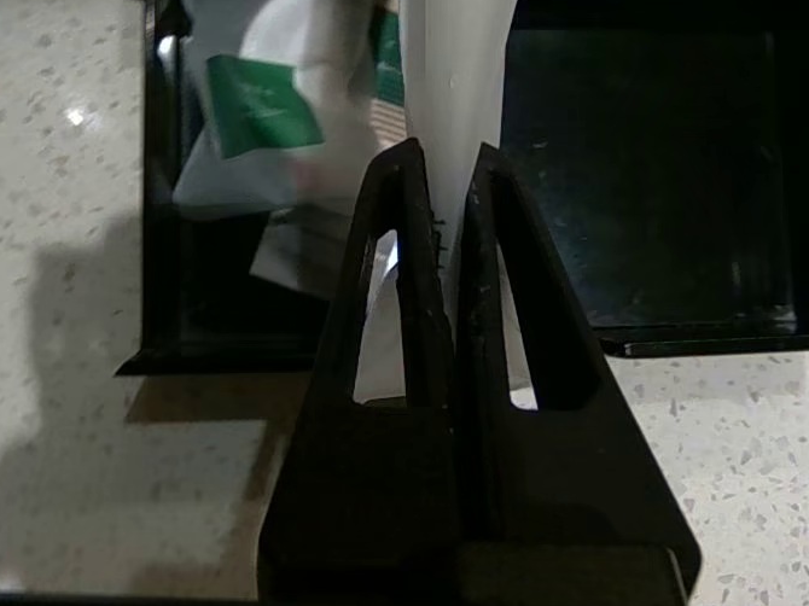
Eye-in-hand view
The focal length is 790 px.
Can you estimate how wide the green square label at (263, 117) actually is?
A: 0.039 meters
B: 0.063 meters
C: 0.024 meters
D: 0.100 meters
C

